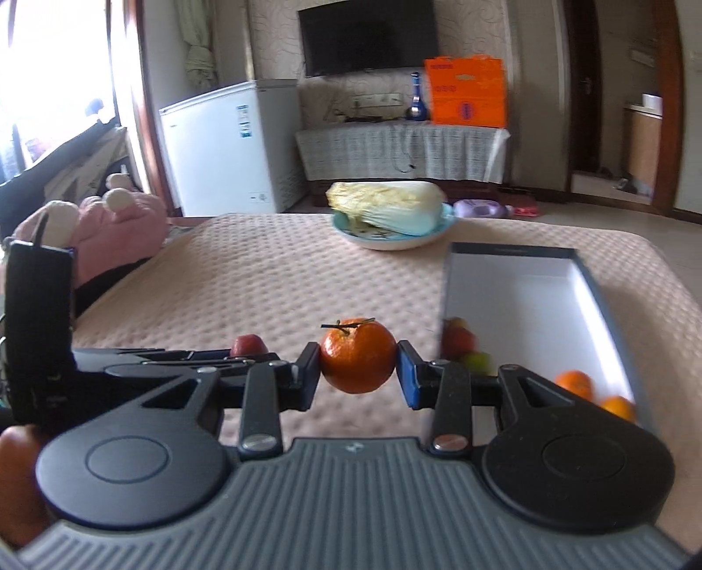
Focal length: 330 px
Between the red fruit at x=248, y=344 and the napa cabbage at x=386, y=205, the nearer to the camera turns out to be the red fruit.
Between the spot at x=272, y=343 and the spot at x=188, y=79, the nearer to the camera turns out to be the spot at x=272, y=343.
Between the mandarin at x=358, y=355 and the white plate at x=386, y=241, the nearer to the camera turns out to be the mandarin.
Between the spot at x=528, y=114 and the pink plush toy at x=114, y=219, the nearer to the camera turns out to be the pink plush toy at x=114, y=219.
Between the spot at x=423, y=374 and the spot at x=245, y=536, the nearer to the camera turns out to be the spot at x=245, y=536.
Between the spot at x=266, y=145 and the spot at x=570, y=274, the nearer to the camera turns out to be the spot at x=570, y=274.
